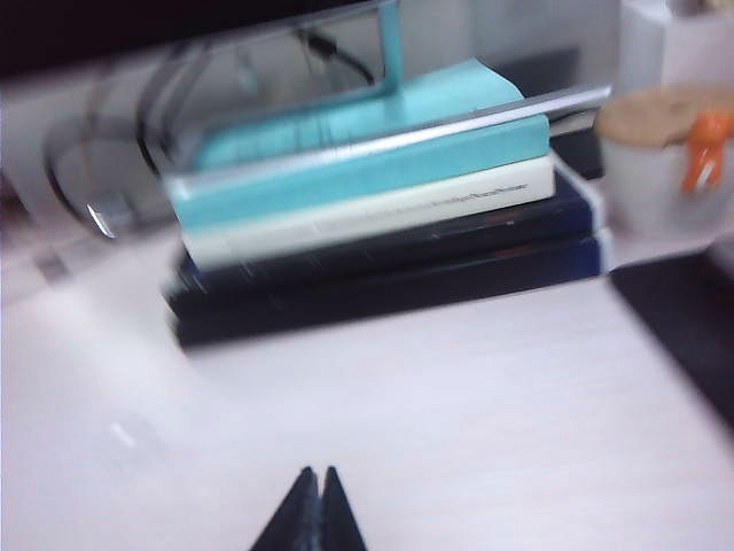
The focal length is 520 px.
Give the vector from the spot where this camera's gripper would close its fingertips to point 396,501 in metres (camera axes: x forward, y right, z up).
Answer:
(0.141, 0.019, -0.066)

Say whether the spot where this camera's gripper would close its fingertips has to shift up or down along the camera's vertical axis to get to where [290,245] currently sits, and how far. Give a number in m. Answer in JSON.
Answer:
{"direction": "up", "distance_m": 0.057}

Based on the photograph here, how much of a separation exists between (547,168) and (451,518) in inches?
8.55

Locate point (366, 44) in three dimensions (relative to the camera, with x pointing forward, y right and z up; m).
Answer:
(0.438, -0.006, 0.192)

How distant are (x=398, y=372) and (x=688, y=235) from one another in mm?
208

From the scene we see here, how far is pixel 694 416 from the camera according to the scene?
0.245 meters

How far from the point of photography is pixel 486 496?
9.11 inches

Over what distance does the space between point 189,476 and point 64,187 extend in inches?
16.66

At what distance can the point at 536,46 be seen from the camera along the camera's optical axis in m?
0.507

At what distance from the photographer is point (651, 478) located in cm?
22.5

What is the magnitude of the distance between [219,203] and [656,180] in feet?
0.900

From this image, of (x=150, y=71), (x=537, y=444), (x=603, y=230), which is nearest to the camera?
(x=537, y=444)

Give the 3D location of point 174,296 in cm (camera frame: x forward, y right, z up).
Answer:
(34.5, -13.1, -1.5)

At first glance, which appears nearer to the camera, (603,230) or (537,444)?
(537,444)

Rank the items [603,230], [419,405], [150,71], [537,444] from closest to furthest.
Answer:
1. [537,444]
2. [419,405]
3. [603,230]
4. [150,71]

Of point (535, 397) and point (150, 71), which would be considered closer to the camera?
point (535, 397)

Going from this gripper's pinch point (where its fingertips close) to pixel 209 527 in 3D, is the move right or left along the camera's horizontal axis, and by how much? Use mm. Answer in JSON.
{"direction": "left", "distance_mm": 67}

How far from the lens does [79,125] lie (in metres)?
0.520

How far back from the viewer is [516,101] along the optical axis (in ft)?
1.132

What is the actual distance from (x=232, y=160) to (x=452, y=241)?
0.171 metres

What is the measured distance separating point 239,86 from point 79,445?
0.336 m

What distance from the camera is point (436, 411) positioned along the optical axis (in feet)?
0.905

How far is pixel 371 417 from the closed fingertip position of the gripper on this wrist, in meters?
0.189

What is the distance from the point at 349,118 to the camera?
402mm

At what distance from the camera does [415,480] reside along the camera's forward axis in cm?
24.4

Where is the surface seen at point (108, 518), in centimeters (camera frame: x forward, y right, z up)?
(25.5, -12.9, -11.9)

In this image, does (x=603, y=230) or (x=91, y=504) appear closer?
(x=91, y=504)
